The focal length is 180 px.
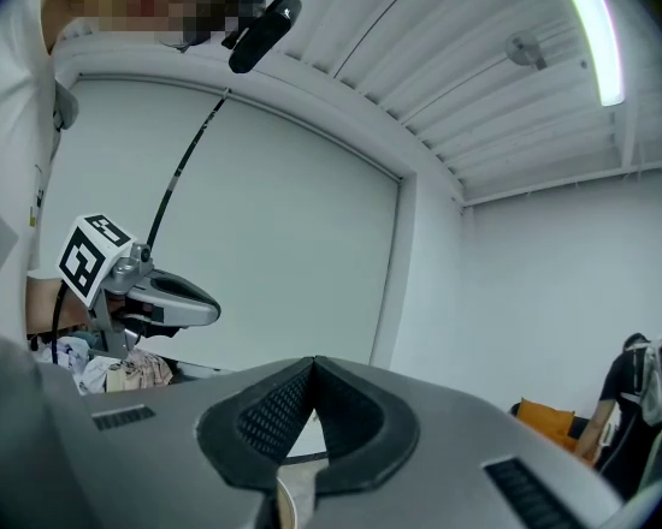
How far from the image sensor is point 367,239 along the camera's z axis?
5.020 ft

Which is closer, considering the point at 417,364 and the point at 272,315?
the point at 272,315

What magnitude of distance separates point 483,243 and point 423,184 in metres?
1.053

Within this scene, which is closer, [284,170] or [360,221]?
[284,170]

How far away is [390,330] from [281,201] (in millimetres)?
1318

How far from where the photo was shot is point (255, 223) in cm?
109.6

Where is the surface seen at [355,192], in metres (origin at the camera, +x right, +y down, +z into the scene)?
(0.216, -0.613, 1.502)

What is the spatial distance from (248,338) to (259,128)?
1.512 meters

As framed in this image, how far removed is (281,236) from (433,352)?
1.863m

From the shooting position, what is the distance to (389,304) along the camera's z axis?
152.7 cm

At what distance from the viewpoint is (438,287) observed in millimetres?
1717

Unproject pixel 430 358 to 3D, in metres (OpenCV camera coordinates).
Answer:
(1.033, 0.960, 1.640)

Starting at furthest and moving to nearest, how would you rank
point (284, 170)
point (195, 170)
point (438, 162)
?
1. point (438, 162)
2. point (284, 170)
3. point (195, 170)

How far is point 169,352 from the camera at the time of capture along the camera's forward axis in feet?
2.579

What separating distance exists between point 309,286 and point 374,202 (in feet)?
3.181

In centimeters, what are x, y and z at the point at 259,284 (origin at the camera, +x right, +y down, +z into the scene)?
(-45.1, 12.6, 108.8)

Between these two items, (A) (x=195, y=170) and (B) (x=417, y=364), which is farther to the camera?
(B) (x=417, y=364)

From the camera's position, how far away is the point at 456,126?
1277 millimetres

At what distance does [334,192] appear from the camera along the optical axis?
1396 mm

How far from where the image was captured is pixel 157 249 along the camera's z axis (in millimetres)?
802

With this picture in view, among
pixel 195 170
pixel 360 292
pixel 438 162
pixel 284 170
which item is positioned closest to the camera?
pixel 195 170

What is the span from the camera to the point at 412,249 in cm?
150.8

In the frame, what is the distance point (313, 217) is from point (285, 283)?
1.697 ft
